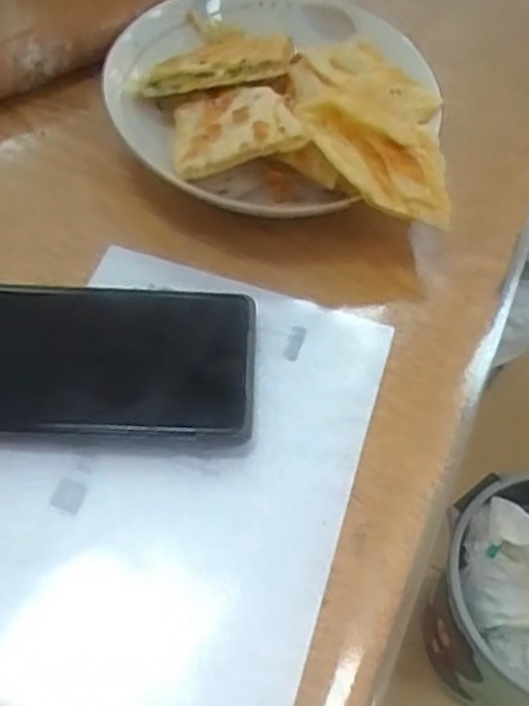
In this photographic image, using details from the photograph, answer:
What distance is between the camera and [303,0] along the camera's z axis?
17.36 inches

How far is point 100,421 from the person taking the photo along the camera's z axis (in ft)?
1.051

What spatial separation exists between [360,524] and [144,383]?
0.353 feet

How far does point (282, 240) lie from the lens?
0.381m

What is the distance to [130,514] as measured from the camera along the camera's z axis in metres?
0.312

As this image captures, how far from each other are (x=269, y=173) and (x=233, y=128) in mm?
29

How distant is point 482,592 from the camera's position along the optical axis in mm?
817

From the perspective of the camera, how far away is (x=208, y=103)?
0.397m

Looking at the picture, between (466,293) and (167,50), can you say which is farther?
(167,50)

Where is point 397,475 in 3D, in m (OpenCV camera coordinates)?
(0.057, 0.053, 0.324)

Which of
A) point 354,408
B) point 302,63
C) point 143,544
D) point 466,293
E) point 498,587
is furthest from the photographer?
point 498,587

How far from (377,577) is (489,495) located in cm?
57.0

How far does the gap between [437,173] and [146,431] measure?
0.601 feet

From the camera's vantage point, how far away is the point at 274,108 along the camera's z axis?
0.379 meters

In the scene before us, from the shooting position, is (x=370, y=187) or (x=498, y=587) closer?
(x=370, y=187)

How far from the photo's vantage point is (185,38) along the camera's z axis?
0.432 metres

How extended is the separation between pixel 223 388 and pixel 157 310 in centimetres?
5.4

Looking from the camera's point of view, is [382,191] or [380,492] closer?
[380,492]

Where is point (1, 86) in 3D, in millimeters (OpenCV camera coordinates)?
(-141, -143, 421)

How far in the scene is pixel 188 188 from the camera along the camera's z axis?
1.220 feet

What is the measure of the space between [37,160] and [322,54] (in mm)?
163

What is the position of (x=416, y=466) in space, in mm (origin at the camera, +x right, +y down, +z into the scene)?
(66, 49, 328)

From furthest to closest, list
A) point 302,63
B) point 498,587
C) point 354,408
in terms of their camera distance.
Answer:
point 498,587, point 302,63, point 354,408
